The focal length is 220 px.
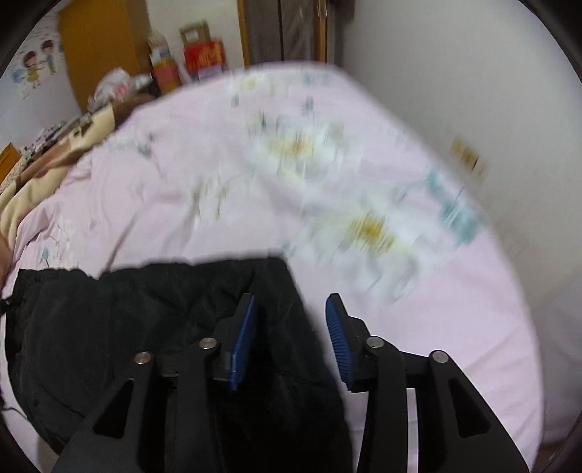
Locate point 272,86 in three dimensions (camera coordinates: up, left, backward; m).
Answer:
(0.506, 0.054, -0.585)

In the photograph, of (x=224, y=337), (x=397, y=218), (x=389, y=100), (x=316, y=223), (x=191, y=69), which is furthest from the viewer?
(x=191, y=69)

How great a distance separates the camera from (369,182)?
0.271m

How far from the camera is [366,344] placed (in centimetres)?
7.3

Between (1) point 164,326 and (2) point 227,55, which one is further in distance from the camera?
(2) point 227,55

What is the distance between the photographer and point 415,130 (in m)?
1.074

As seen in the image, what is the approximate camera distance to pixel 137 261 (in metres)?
0.277

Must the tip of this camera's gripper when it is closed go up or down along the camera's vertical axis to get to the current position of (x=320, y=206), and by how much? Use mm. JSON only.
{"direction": "up", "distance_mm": 83}

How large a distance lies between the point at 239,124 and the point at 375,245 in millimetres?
398

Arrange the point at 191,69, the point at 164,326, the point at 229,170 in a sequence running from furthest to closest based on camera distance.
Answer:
1. the point at 191,69
2. the point at 229,170
3. the point at 164,326

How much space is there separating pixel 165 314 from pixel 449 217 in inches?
11.97

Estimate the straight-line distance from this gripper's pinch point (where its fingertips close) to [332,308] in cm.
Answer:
3.5

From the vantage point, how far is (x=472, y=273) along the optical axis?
18.2 centimetres

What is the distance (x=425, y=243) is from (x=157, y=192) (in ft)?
1.318

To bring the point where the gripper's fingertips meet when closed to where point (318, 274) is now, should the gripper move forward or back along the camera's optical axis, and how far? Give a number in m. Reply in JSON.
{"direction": "forward", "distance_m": 0.105}

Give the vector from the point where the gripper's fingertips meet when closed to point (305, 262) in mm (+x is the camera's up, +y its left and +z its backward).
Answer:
(16, -17, -114)

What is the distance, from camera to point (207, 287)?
0.437ft

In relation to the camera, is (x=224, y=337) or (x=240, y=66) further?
(x=240, y=66)

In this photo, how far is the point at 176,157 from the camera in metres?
0.390

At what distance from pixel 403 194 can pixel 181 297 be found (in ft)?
0.858

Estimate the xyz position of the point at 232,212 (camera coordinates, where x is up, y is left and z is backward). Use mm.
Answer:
(44, 77, -299)

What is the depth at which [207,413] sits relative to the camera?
4.4 centimetres

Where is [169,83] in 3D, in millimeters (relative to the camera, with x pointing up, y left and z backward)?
(1575, 1176, -1538)

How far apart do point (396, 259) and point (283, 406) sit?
17.5 centimetres

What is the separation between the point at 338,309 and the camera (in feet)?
0.320

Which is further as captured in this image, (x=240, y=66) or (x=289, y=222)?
(x=240, y=66)

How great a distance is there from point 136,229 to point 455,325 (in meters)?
0.445
